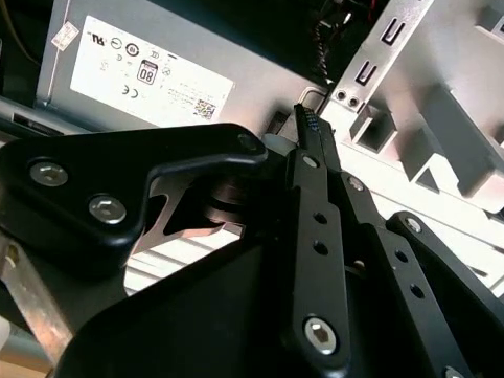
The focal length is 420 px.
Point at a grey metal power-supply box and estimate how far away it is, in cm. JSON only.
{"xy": [178, 47], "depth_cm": 20.5}
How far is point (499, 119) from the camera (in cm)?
38.1
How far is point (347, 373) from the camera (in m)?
0.063
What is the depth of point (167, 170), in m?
0.095
